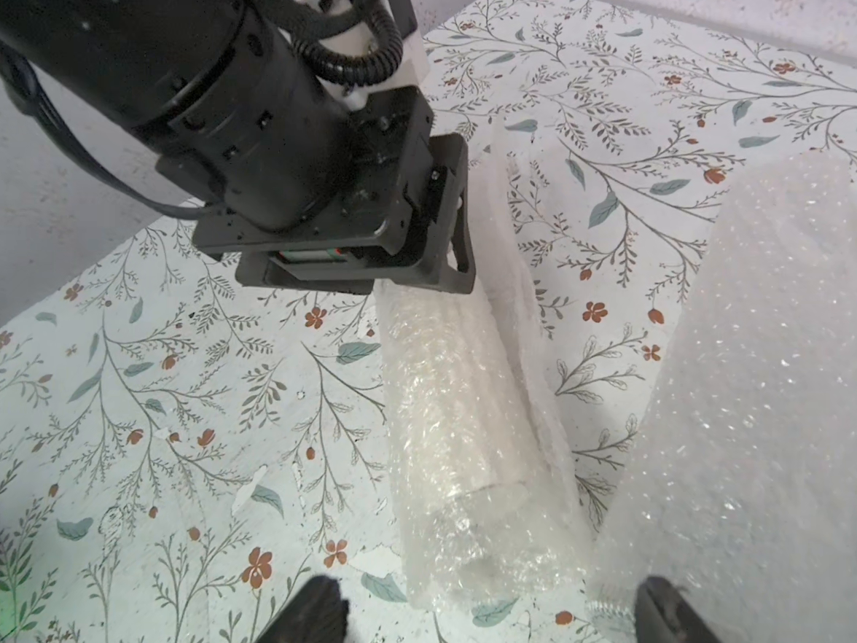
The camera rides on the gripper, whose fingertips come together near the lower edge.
What is the forward (approach-axis) distance from the jaw tips to the bubble wrap at pixel (734, 512)? In centimeters, please. Digits only. -> 6.9
Identify whether the bubble wrap at pixel (734, 512) is left or right of the gripper in the image. -> right
